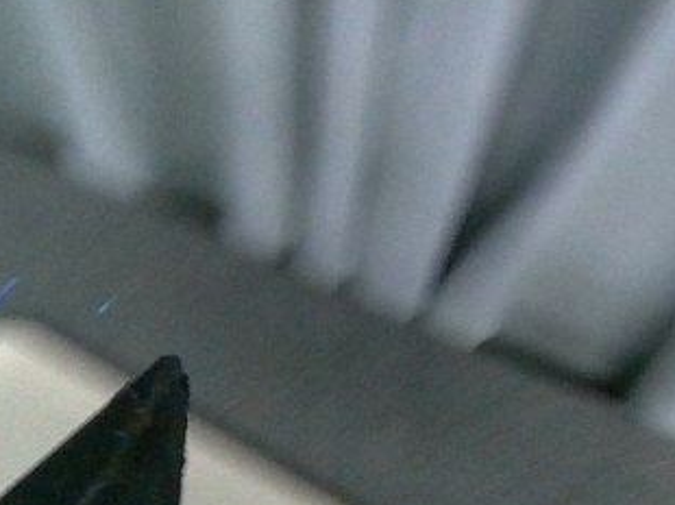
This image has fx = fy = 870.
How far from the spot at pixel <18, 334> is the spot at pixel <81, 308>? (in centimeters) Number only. 2.9
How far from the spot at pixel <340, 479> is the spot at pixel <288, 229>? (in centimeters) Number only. 11.6
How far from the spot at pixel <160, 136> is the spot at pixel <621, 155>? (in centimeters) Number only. 23.4
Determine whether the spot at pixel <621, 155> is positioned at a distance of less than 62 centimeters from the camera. yep
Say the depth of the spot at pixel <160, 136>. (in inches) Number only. 16.9
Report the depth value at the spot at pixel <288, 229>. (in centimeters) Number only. 41.0
